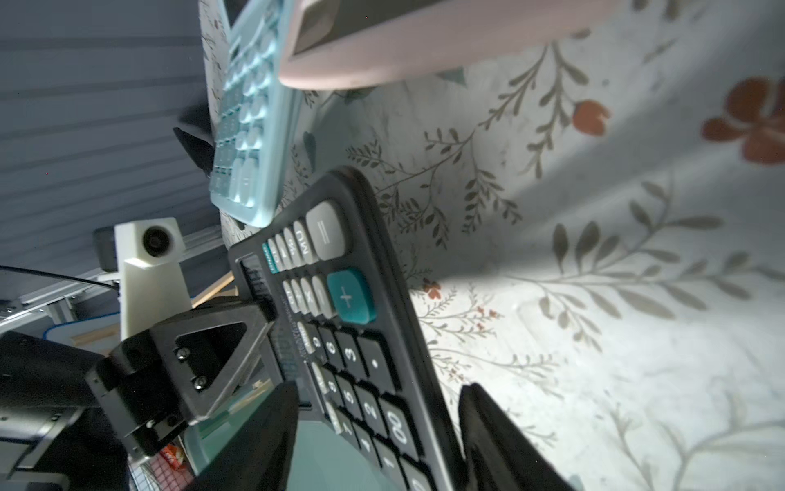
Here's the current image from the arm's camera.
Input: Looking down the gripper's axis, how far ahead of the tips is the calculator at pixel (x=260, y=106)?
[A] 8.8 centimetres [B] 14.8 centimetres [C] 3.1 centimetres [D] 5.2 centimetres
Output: A
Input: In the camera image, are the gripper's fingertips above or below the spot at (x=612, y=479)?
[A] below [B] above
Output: B
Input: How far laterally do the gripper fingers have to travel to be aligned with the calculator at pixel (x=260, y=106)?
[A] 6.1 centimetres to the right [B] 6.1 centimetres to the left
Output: B
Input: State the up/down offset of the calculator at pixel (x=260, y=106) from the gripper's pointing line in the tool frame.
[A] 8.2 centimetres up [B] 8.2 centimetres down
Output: A
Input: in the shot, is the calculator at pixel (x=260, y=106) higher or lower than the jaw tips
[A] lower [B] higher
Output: B
